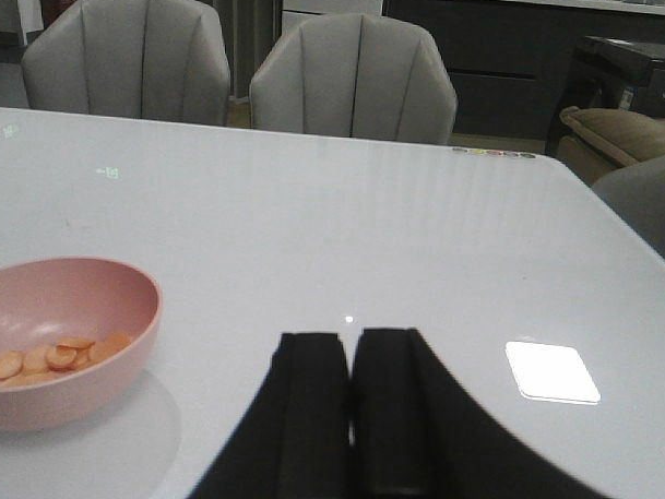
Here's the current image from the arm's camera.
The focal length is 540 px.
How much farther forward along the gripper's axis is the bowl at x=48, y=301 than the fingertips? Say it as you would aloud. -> Two hundred thirty-four millimetres.
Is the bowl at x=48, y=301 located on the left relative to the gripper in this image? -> Yes.
